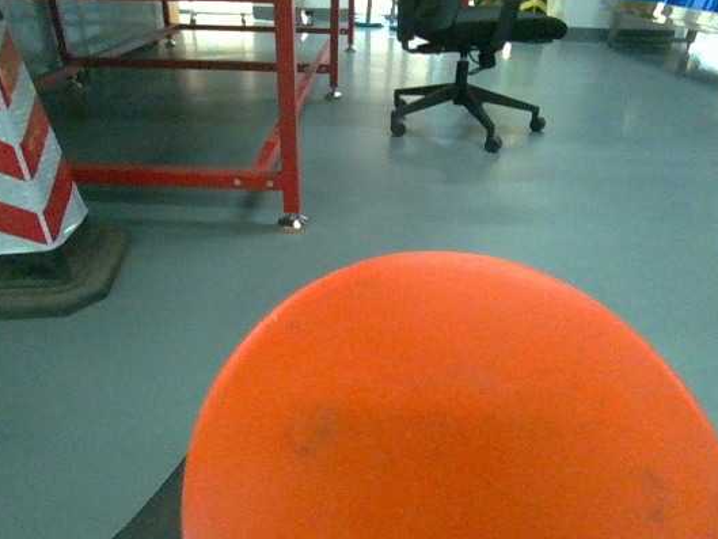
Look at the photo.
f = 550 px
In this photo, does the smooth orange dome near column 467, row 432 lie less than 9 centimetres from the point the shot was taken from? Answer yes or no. yes
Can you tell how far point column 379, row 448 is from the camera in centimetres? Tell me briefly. Roughly 6.7 centimetres.
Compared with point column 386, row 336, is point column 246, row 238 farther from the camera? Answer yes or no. yes
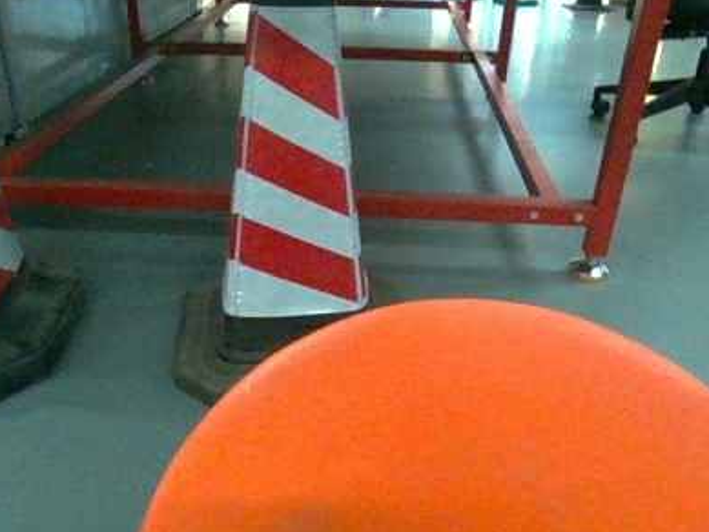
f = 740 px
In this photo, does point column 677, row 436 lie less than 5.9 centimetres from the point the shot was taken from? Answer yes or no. no
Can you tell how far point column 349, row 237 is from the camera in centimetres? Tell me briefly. Roughly 104.8 centimetres.
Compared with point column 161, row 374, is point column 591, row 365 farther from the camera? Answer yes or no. no
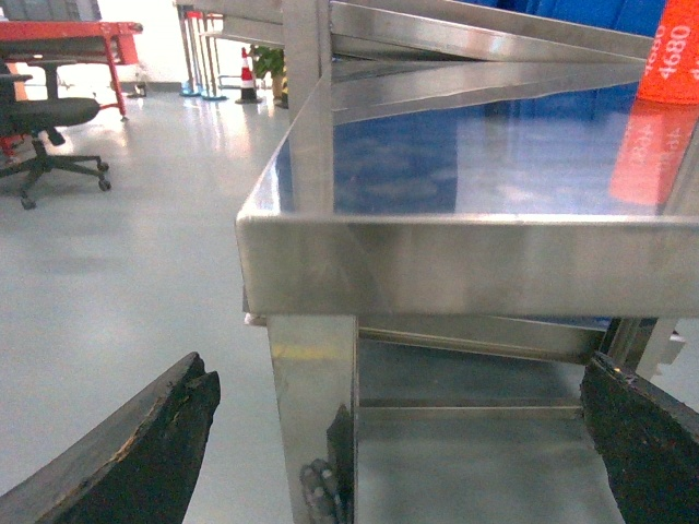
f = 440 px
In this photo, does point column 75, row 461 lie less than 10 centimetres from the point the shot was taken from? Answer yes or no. yes
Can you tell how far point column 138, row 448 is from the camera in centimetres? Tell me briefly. Roughly 7.0 centimetres.
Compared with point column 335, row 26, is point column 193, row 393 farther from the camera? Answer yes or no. no
